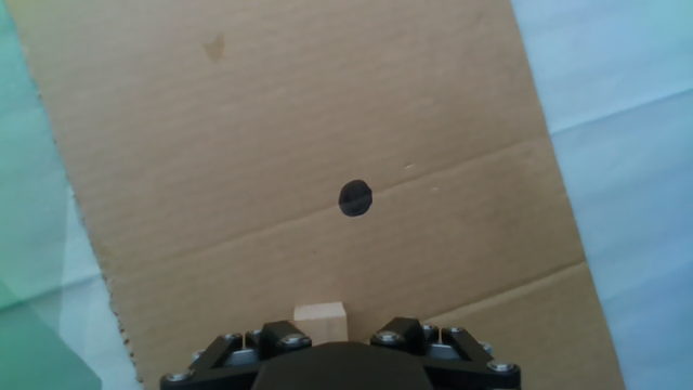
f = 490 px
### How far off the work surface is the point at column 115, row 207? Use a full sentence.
Relative to the work surface, the height of the point at column 115, row 207 is 0.000m.

